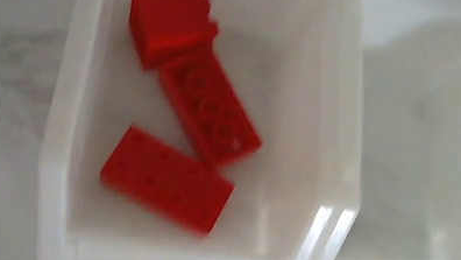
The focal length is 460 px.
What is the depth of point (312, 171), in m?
0.21
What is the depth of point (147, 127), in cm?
26.1
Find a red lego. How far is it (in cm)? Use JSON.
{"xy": [143, 169], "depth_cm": 23.2}
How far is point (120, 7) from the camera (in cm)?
25.9
